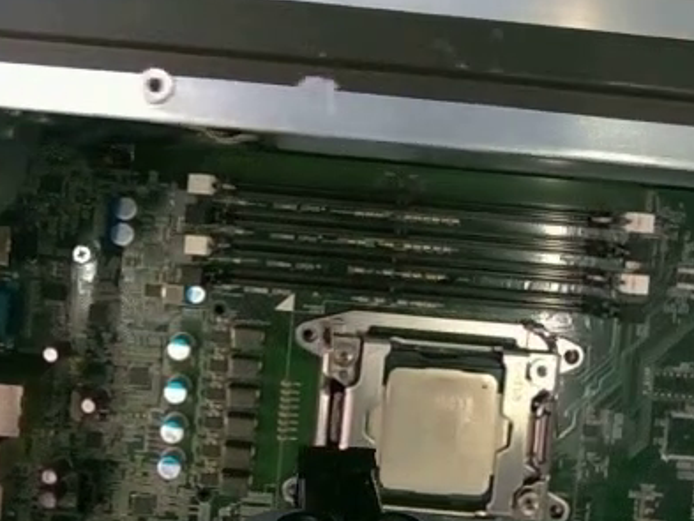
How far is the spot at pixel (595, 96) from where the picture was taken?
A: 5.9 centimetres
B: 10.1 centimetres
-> B
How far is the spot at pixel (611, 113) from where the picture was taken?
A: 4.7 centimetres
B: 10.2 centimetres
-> B
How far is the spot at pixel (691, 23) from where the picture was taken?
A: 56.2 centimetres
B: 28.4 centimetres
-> B
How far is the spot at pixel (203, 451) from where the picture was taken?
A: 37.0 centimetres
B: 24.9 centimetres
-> B
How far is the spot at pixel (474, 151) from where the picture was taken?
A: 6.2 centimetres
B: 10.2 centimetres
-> B
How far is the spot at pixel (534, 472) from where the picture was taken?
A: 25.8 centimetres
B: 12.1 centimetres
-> A
